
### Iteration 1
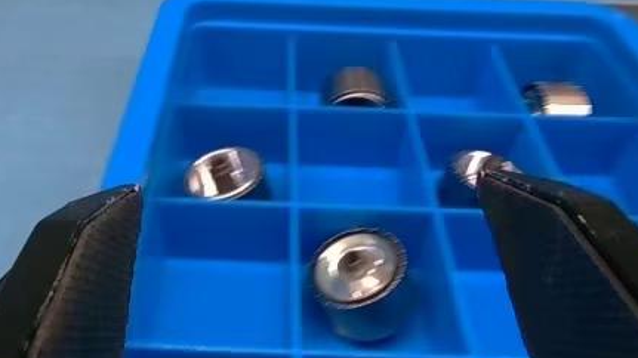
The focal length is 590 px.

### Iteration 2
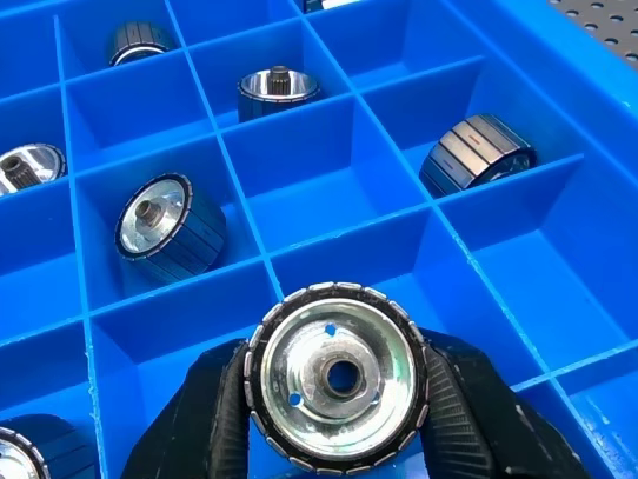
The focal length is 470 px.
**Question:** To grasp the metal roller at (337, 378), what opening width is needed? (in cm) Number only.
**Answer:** 3.7

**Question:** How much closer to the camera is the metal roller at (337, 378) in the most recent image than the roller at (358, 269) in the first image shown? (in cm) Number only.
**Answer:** 10.6

